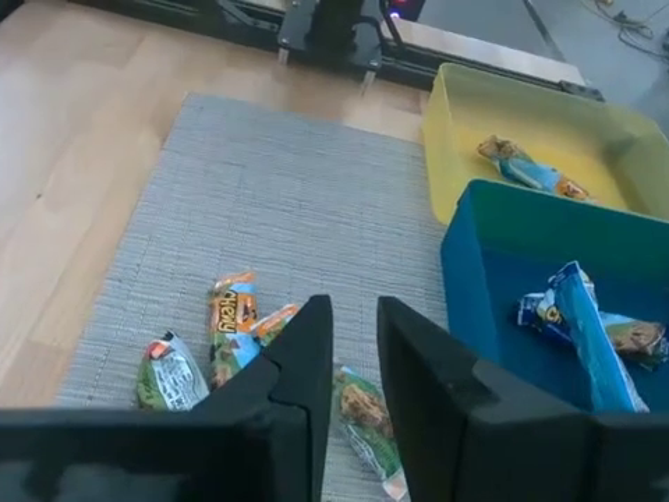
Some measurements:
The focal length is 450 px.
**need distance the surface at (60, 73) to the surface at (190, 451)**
50.5 cm.

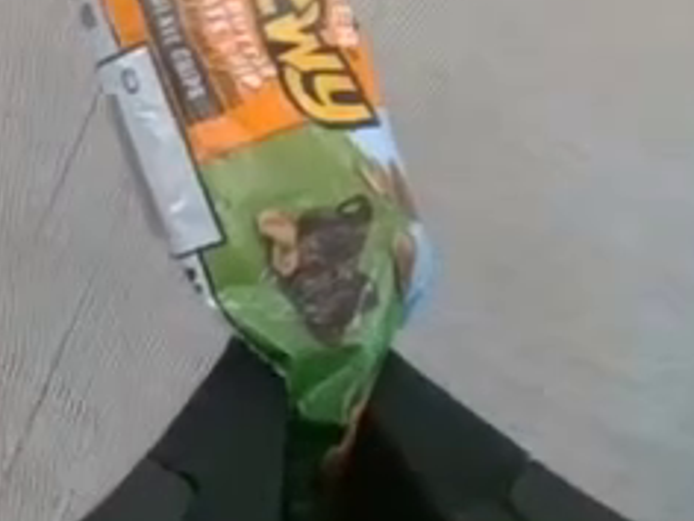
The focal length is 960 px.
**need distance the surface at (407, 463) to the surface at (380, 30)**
11.9 cm.

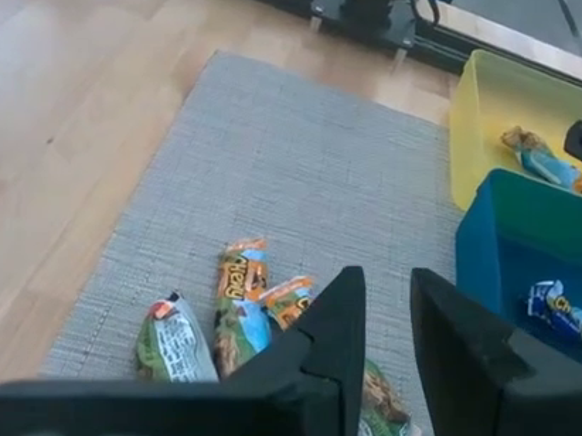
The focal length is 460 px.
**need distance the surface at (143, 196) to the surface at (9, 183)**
8.4 cm.

